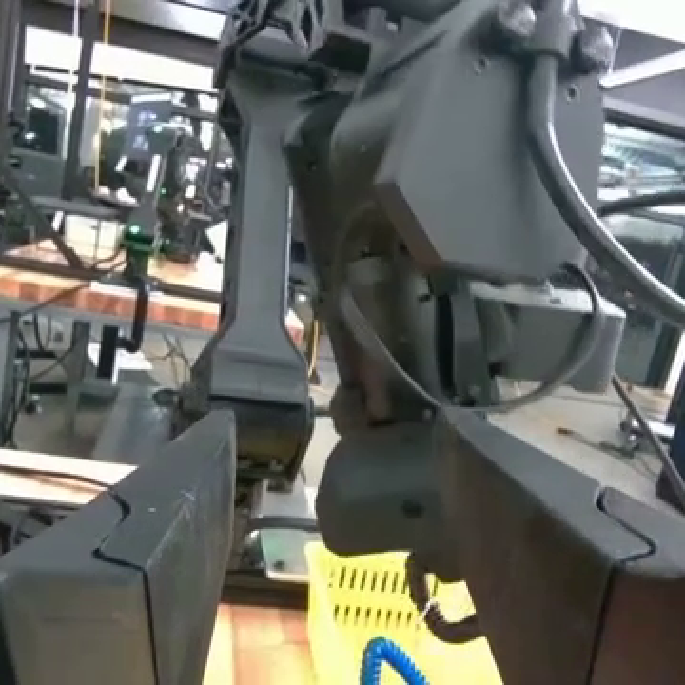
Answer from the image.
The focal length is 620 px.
TCP correction for the basket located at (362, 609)	3.4 centimeters right, 24.2 centimeters down
TCP to the basket along tool axis	20.8 centimeters
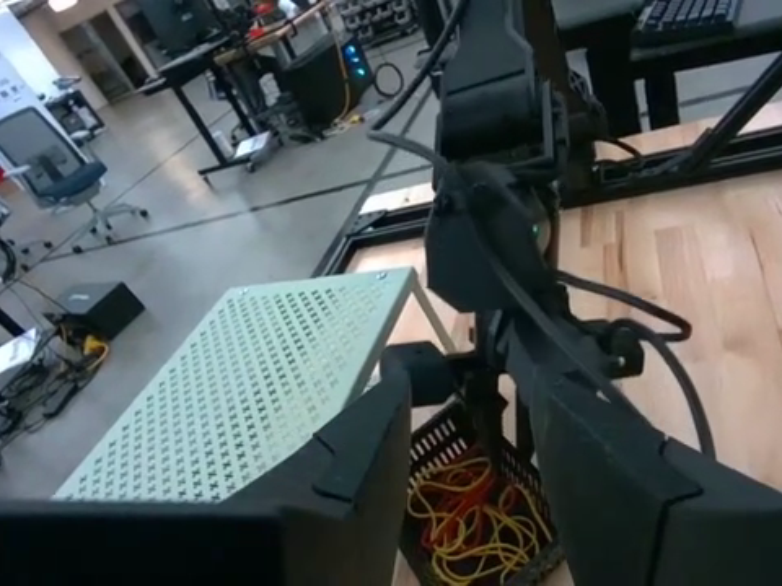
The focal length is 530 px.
TCP to the black basket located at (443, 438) along tool axis	31.8 centimeters
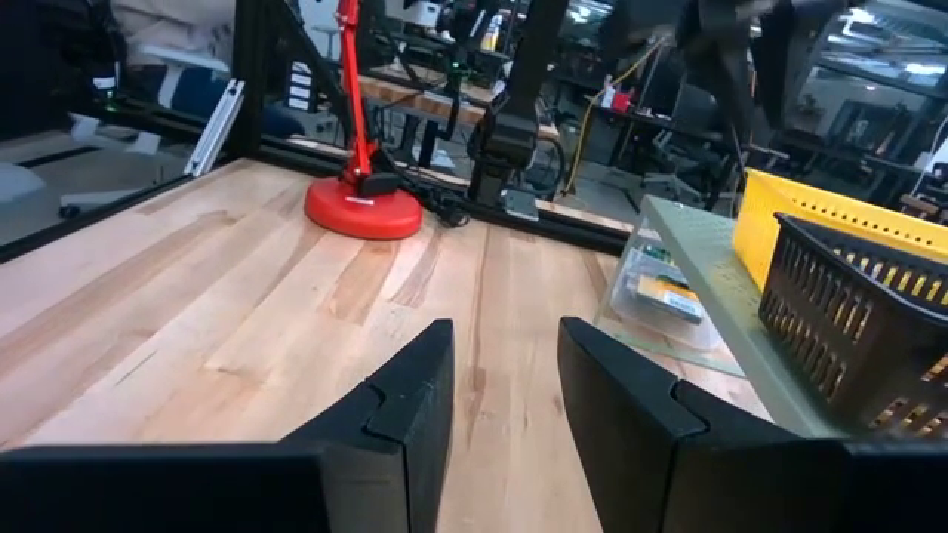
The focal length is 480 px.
TCP to the basket located at (853, 302) along tool axis	5.9 centimeters
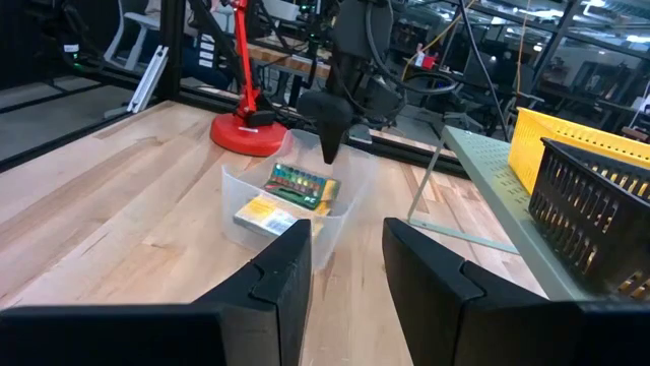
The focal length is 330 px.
TCP to the basket located at (590, 201) along tool axis	6.0 centimeters
